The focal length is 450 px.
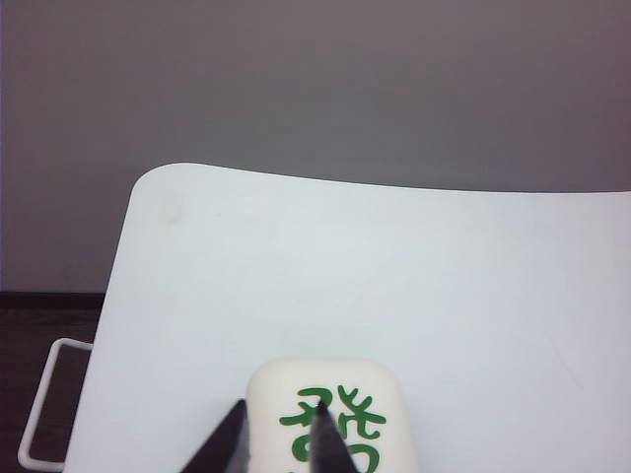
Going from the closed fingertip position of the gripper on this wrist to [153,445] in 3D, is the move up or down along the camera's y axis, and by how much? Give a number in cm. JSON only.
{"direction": "down", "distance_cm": 7.9}

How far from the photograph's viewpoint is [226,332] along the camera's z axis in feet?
1.04

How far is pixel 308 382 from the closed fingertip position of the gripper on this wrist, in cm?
13.9

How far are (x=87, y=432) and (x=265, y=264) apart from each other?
0.553 ft

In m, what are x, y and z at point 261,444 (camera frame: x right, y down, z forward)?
(-0.028, 0.094, 0.203)

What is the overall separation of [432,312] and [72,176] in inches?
29.34

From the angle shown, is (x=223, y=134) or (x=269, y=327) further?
(x=223, y=134)

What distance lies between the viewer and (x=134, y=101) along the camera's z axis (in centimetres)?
73.8

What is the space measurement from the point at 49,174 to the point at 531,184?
95.2 centimetres

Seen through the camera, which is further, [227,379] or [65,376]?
[65,376]

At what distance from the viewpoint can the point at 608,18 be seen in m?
0.71

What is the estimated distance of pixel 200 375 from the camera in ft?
0.95

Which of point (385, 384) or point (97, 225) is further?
point (97, 225)

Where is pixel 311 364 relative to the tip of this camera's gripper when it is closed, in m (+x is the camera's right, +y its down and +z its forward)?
(0.002, 0.030, 0.145)

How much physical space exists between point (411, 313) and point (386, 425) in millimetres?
144

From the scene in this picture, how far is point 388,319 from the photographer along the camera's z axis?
0.35 m

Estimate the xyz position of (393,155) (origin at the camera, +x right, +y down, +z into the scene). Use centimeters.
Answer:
(13.5, -16.0, 86.4)

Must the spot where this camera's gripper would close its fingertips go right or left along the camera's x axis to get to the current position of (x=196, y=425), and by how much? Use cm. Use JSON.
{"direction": "left", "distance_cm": 6.6}

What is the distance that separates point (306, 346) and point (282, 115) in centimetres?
55.1

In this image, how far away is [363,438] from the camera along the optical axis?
21.3cm

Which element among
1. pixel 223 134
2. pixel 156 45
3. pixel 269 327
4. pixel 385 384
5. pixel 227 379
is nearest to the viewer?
pixel 385 384

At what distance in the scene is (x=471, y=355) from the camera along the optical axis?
0.34 metres

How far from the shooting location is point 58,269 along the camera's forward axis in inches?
39.52

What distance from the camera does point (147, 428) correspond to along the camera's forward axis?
0.26 m

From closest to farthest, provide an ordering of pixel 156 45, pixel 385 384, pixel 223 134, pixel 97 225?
pixel 385 384 → pixel 156 45 → pixel 223 134 → pixel 97 225

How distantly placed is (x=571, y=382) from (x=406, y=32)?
1.856 ft

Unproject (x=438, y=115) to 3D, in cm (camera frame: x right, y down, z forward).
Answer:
(20.7, -22.1, 81.1)
